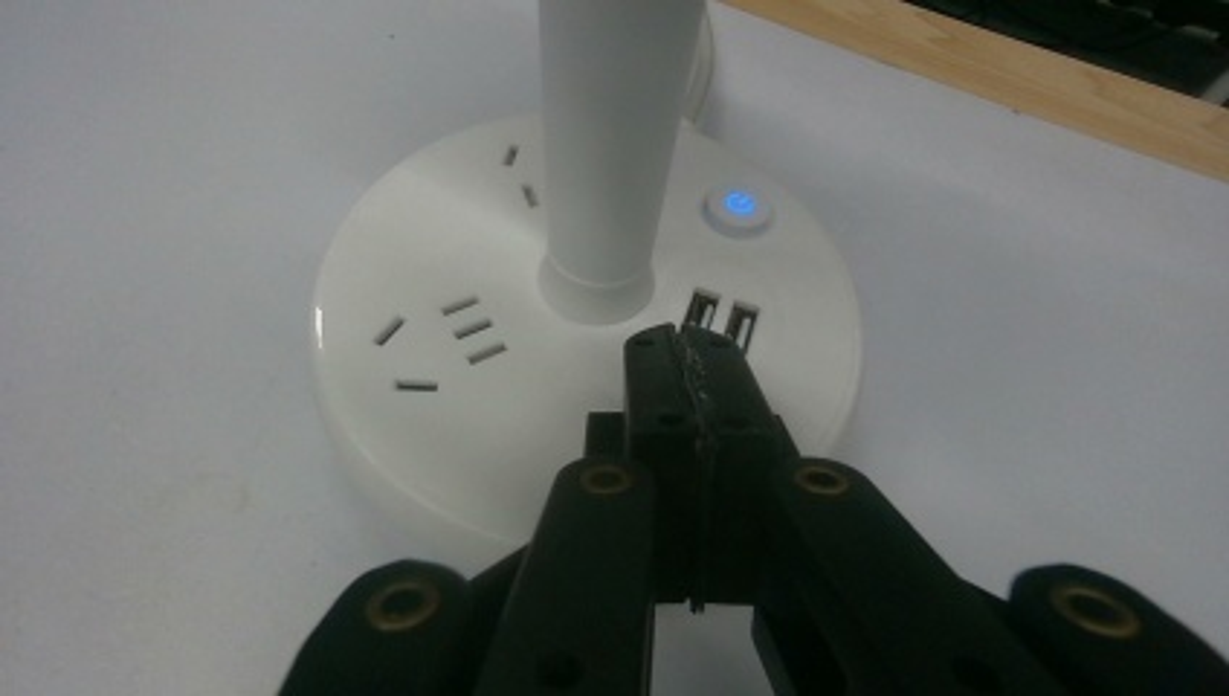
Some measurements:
width across the round button: 1.5 cm
the round button distance to camera: 14.7 cm
